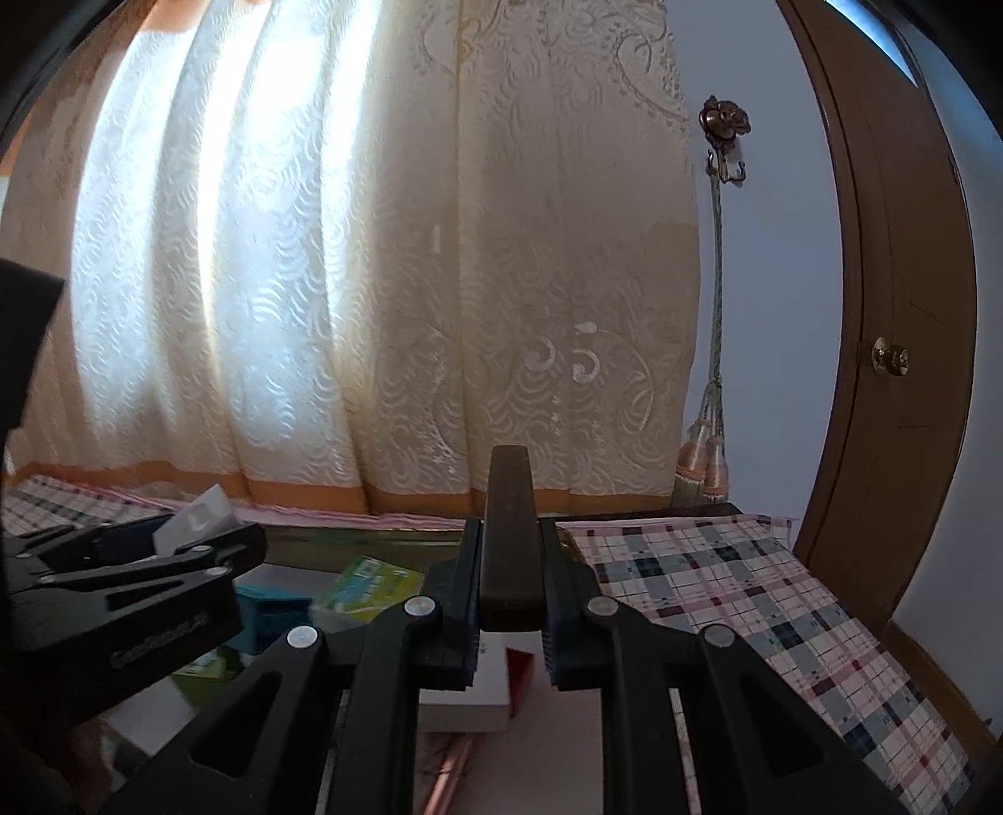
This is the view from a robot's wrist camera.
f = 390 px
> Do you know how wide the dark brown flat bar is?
16 mm
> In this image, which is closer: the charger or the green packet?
the charger
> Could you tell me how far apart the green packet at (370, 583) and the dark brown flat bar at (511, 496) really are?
131 mm
